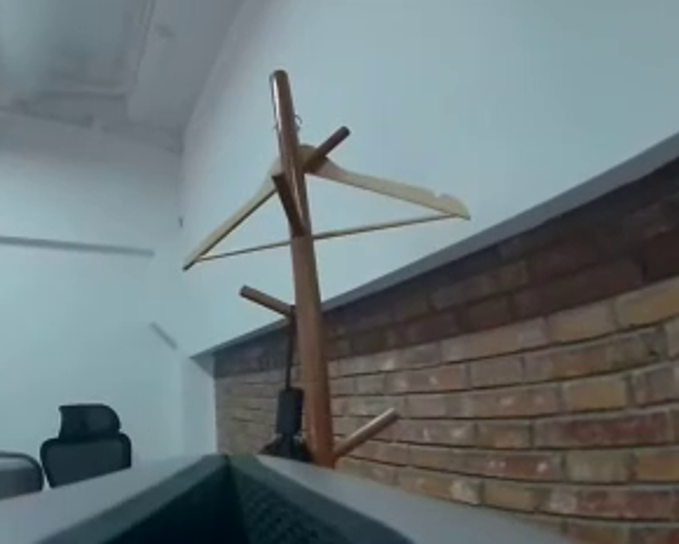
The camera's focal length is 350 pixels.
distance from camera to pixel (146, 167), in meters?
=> 2.22 meters
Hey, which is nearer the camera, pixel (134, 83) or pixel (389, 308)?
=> pixel (389, 308)
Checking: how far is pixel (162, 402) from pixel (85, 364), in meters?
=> 0.52 meters
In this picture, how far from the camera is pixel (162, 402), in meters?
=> 1.82 meters
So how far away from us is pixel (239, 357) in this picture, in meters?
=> 1.65 meters
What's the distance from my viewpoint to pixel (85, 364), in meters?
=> 1.62 meters
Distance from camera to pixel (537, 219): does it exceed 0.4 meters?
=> yes
